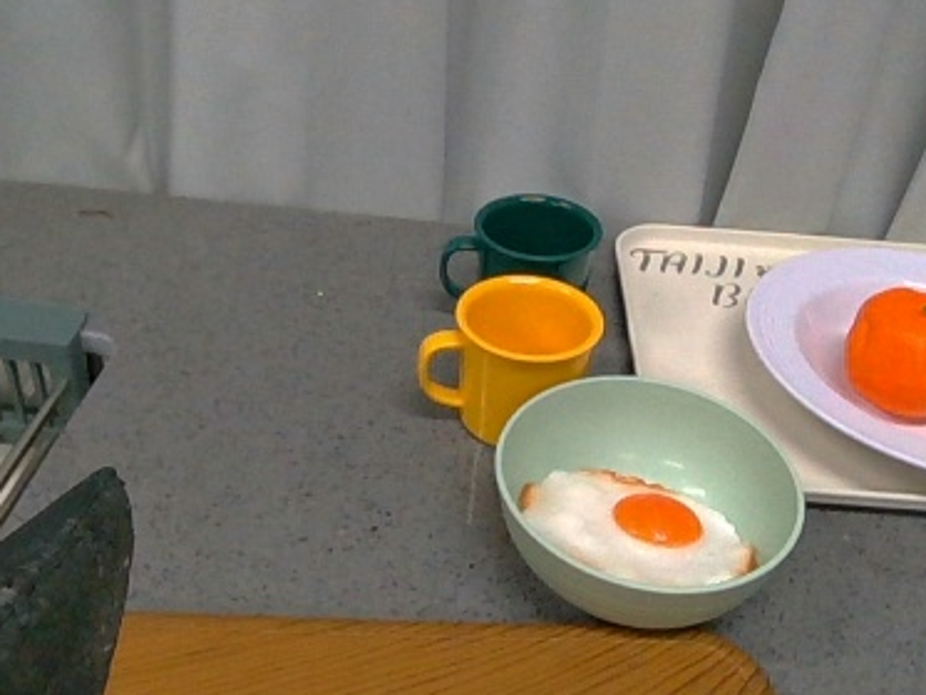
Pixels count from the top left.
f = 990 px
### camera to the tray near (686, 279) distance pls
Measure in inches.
I'd say 26.5 inches.

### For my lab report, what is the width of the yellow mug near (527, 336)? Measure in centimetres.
Maybe 8.8 centimetres.

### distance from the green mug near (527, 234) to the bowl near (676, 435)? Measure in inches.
Estimated: 7.3 inches.

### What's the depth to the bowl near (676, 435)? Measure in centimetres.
The bowl near (676, 435) sits about 47.9 centimetres away.

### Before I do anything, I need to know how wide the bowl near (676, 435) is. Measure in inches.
I'd estimate 5.2 inches.

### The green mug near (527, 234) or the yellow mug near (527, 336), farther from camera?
That's the green mug.

